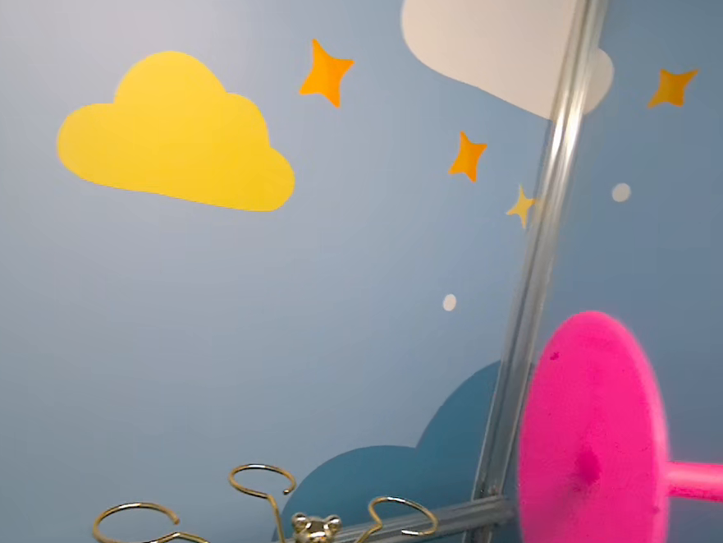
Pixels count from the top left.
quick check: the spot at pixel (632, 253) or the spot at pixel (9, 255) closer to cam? The spot at pixel (9, 255)
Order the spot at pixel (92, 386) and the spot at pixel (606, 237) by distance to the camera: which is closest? The spot at pixel (92, 386)
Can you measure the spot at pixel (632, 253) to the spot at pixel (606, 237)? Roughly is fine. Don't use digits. Four centimetres
